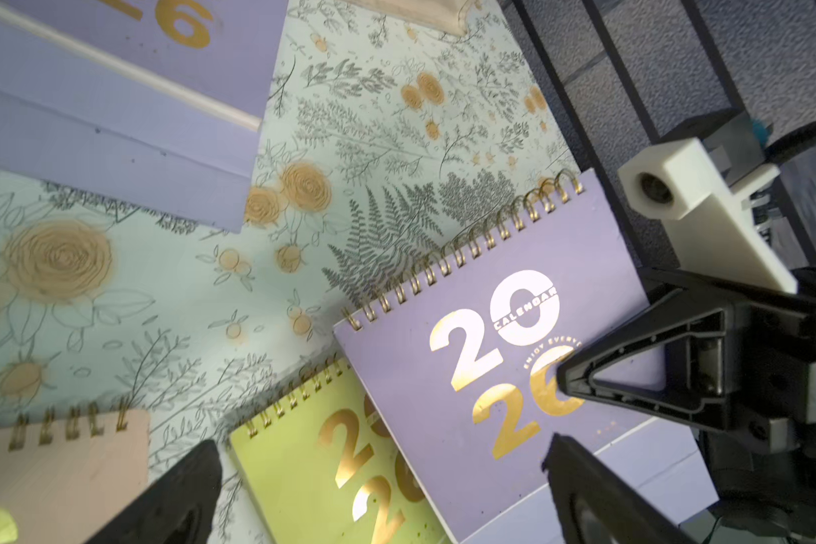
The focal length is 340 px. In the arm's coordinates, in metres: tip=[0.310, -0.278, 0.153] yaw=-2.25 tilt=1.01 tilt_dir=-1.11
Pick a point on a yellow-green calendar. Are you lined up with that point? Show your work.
Yellow-green calendar: pixel (332, 484)
Where the gripper would land if lowered straight down: (263, 434)
Error right in the image ≈ 0.044 m
Error up in the image ≈ -0.026 m
Image right, in the arm's axes = (cos(yaw), sin(yaw)) = (cos(-2.25), sin(-2.25)) = (-0.628, -0.778)
Image up, in the arm's axes = (-sin(yaw), cos(yaw)) = (0.778, -0.628)
Move = error right × image right + error up × image up = 0.044 × (-0.628, -0.778) + (-0.026) × (0.778, -0.628) = (-0.048, -0.018) m
Target = tip + move = (0.310, -0.278) + (-0.048, -0.018) = (0.262, -0.296) m
Length of the move = √((-0.048)² + (-0.018)²) = 0.051 m
Lined up (within 0.02 m)? 0.051 ≥ 0.02, so no
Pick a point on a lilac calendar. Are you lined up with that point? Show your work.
Lilac calendar: pixel (455, 357)
Where the gripper would land if lowered straight down: (263, 434)
Error right in the image ≈ 0.071 m
Error up in the image ≈ 0.035 m
Image right, in the arm's axes = (cos(yaw), sin(yaw)) = (cos(-2.25), sin(-2.25)) = (-0.628, -0.778)
Image up, in the arm's axes = (-sin(yaw), cos(yaw)) = (0.778, -0.628)
Move = error right × image right + error up × image up = 0.071 × (-0.628, -0.778) + 0.035 × (0.778, -0.628) = (-0.017, -0.077) m
Target = tip + move = (0.310, -0.278) + (-0.017, -0.077) = (0.293, -0.355) m
Length of the move = √((-0.017)² + (-0.077)²) = 0.079 m
Lined up (within 0.02 m)? 0.079 ≥ 0.02, so no
